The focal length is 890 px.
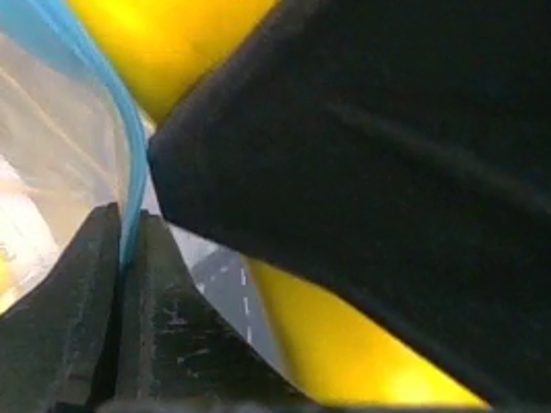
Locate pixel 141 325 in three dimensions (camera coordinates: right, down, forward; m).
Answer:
(-0.014, 0.012, 0.095)

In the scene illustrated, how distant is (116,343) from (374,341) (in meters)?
0.035

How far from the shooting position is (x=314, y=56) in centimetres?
8.1

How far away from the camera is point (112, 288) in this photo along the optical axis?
0.351 ft

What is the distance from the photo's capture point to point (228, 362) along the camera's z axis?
0.087 metres

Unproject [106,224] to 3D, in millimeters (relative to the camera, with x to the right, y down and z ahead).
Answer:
(-25, 2, 130)

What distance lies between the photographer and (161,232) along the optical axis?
0.129 meters

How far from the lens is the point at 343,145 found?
0.284 ft

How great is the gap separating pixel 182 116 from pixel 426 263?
3.2cm

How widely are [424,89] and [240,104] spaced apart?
0.072 feet

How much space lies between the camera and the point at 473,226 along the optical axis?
0.270ft

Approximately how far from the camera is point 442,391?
0.383 ft

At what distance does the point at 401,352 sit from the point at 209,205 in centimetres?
3.1

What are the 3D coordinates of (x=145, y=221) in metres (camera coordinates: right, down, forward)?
(-0.020, 0.002, 0.132)

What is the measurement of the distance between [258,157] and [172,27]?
19 mm

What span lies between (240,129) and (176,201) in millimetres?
19

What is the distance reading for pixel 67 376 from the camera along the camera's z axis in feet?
0.263

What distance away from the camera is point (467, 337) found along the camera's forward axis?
8.5 cm
